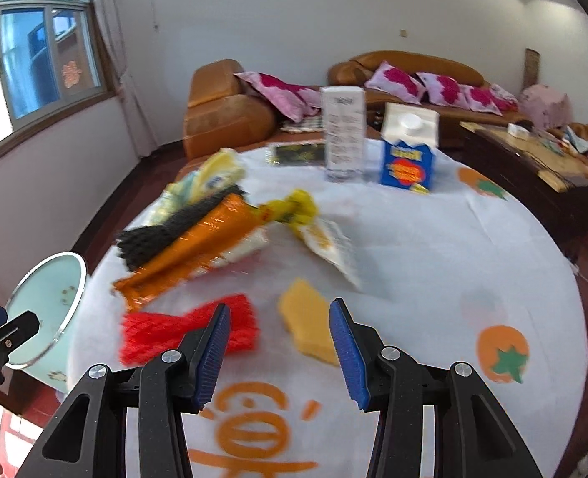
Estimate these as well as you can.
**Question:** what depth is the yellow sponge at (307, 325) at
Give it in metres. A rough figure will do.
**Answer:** Roughly 0.16 metres from the viewpoint.

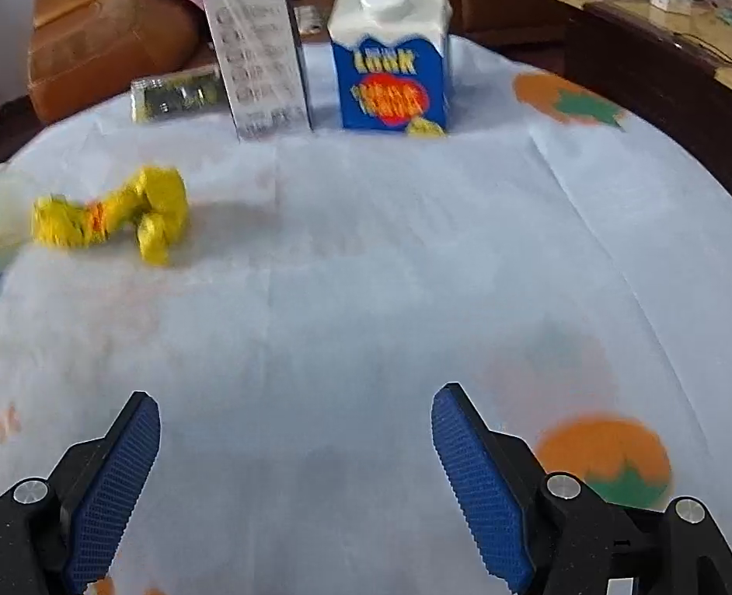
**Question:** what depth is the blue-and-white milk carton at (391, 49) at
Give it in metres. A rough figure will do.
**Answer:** Roughly 0.27 metres from the viewpoint.

